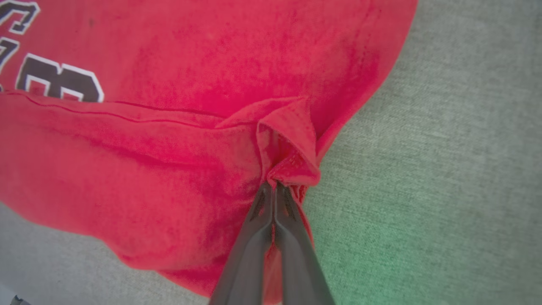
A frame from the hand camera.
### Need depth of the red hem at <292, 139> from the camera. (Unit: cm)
8.5 centimetres

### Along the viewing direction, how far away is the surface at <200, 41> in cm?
10.2 centimetres

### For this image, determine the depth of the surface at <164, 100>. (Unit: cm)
10.8 centimetres

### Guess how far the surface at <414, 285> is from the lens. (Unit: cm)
8.9 centimetres

